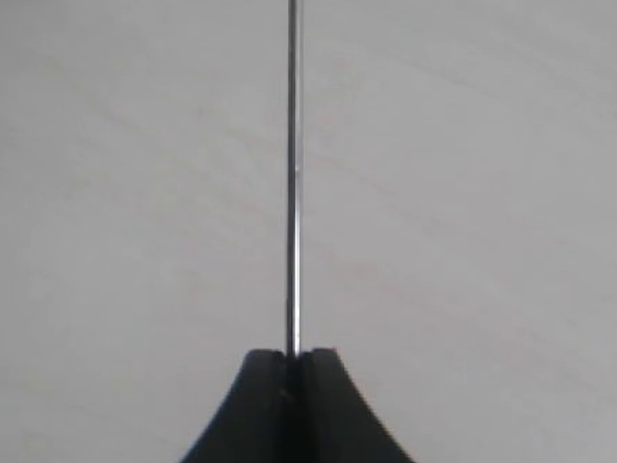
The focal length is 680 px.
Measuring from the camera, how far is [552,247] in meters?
0.283

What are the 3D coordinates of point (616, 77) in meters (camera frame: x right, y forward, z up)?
(0.126, 0.286, 0.063)

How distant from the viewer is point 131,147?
28.1 centimetres

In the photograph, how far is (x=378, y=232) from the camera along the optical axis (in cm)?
28.1

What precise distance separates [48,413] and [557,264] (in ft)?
0.702

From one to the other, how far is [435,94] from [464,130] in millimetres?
19

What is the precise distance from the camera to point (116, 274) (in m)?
0.279

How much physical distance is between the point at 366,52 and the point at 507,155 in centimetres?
7.2

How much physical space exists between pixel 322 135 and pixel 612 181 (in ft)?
0.390

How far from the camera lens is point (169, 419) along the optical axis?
0.910 ft

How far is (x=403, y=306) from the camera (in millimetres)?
280

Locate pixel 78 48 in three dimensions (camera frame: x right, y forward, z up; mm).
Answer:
(-96, 282, 76)

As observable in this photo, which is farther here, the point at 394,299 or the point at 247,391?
the point at 394,299

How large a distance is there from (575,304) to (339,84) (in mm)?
131

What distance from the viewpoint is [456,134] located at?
28.3 cm

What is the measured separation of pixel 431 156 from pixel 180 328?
124mm

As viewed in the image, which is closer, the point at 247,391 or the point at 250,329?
the point at 247,391

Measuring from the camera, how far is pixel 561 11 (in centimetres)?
28.6

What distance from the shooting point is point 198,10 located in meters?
0.284

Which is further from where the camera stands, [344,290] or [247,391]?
[344,290]

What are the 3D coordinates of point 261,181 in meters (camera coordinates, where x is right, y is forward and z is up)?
(-0.020, 0.281, 0.020)
